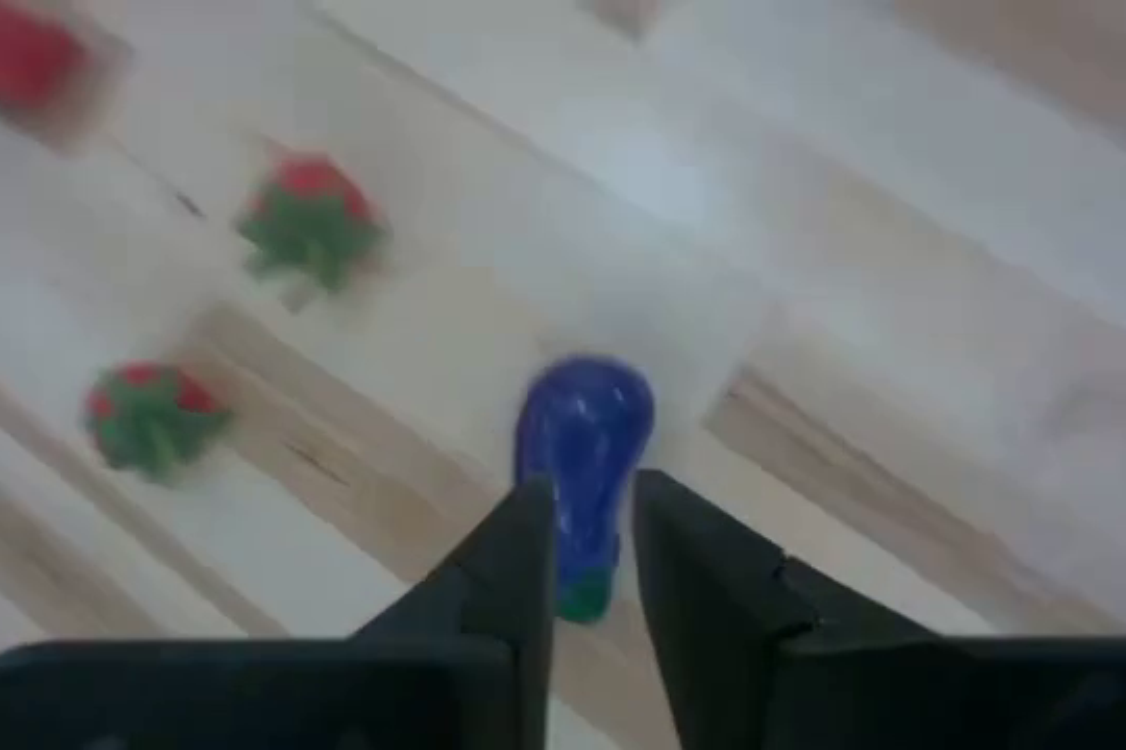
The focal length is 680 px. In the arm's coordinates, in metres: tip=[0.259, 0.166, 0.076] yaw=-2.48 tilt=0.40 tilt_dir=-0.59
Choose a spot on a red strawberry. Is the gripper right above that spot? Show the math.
Red strawberry: pixel (311, 178)
Where the gripper would land: (605, 455)
Error right in the image ~ -0.084 m
Error up in the image ~ 0.077 m
Image right, in the arm's axes = (cos(yaw), sin(yaw)) = (cos(-2.48), sin(-2.48)) = (-0.789, -0.614)
Image up, in the arm's axes = (-sin(yaw), cos(yaw)) = (0.614, -0.789)
Move = error right * image right + error up * image up = -0.084 * (-0.789, -0.614) + 0.077 * (0.614, -0.789) = (0.114, -0.009) m
Target = tip + move = (0.259, 0.166) + (0.114, -0.009) = (0.373, 0.157) m
Distance to move = sqrt(0.114**2 + (-0.009)**2) = 0.114 m
Lined up (within 0.02 m)? 0.114 >= 0.02, so no
